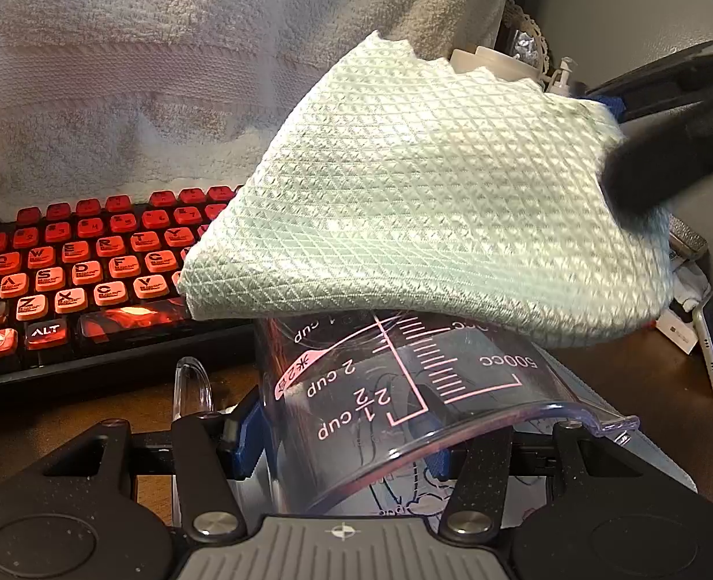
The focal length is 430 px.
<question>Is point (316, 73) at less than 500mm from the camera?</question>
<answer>Yes</answer>
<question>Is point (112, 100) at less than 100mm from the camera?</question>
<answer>No</answer>
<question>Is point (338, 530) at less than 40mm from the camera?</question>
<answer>No</answer>
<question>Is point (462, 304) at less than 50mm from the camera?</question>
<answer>No</answer>
